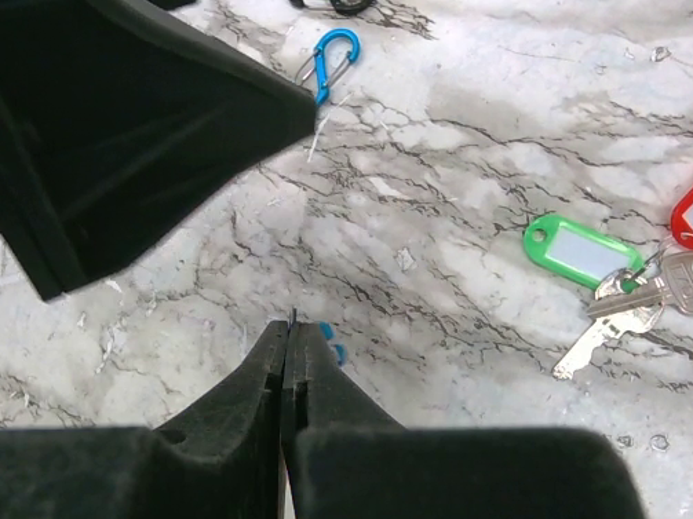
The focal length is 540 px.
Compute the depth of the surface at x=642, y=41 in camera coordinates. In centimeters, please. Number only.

25.0

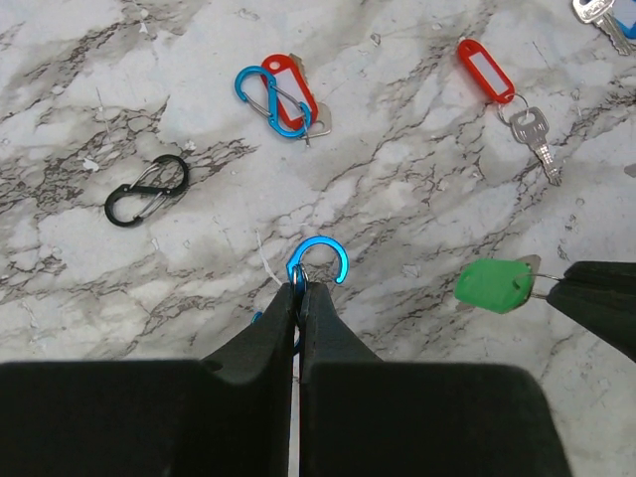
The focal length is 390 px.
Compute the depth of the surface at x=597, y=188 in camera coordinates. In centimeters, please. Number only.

24.9

